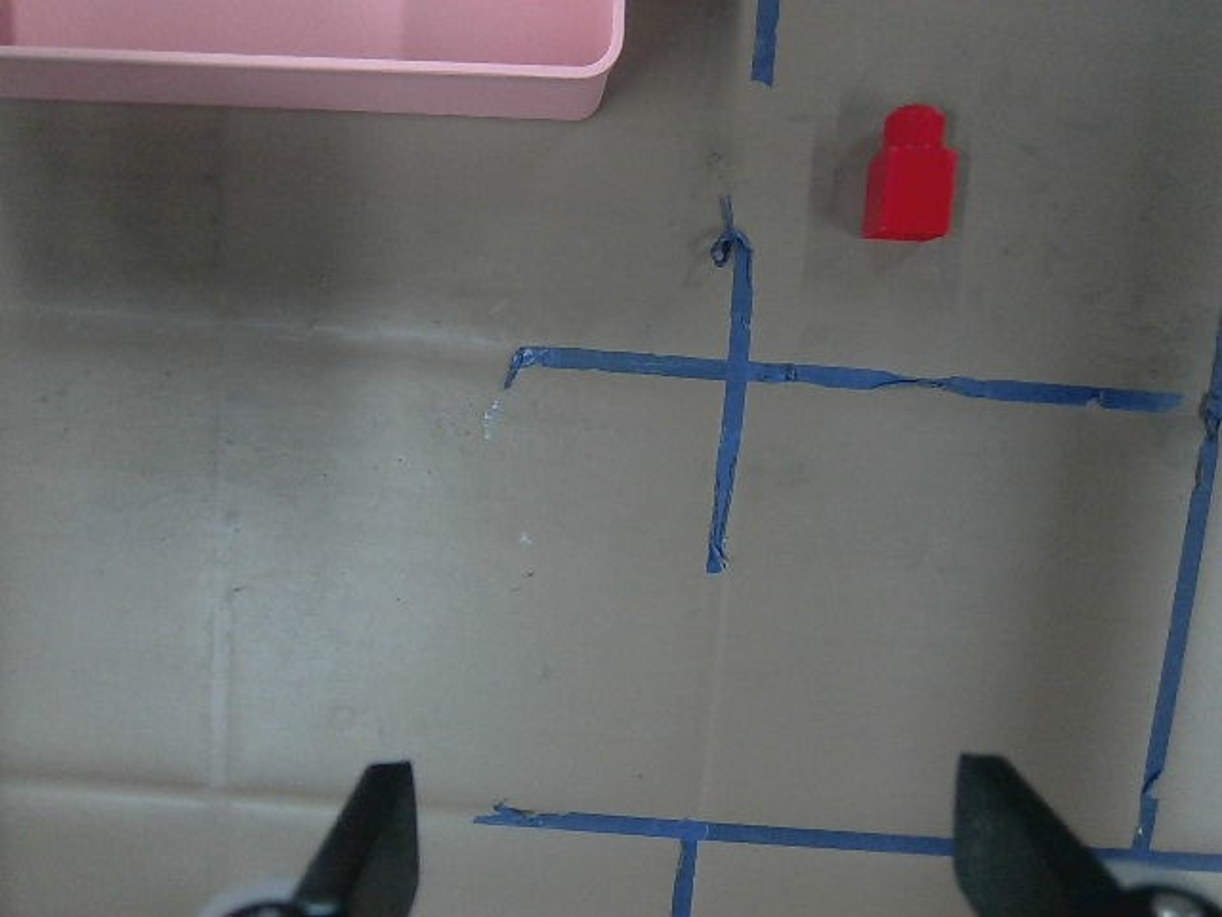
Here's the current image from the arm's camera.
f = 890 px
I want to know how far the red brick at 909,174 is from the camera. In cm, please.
39.2 cm.
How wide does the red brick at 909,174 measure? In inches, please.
1.5 in.
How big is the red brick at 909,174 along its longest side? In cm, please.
6.2 cm.
